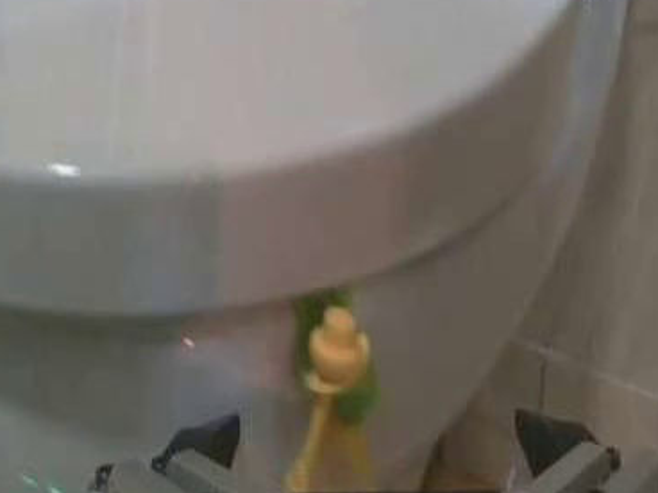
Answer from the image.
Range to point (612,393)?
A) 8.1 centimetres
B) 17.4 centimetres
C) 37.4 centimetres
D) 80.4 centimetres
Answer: D
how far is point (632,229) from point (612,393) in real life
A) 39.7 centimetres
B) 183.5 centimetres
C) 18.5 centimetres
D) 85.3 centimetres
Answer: C
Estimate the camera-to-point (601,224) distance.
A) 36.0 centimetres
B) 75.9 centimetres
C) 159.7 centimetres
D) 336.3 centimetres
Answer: B
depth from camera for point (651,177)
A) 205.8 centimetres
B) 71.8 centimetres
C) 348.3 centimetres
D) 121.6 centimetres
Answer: B
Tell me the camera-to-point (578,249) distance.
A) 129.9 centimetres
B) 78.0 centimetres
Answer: B
